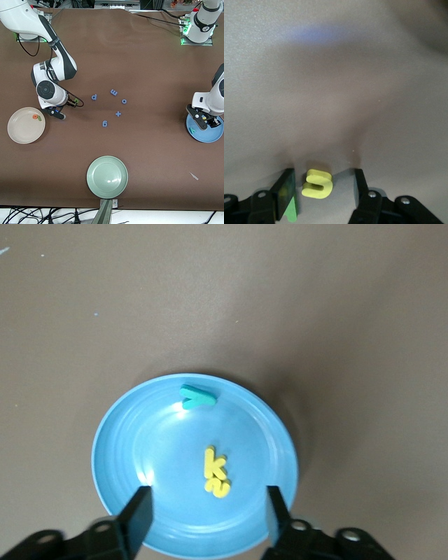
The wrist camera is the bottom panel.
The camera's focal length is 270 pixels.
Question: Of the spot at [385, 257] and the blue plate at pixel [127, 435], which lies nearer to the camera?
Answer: spot at [385, 257]

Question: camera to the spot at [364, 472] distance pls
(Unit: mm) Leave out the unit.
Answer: 271

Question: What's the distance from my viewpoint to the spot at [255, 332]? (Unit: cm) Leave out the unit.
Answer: 24.5

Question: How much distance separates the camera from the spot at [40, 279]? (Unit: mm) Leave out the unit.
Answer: 245

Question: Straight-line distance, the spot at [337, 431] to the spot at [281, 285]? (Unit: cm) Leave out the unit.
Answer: 14.7

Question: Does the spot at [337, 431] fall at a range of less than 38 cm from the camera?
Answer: Yes.

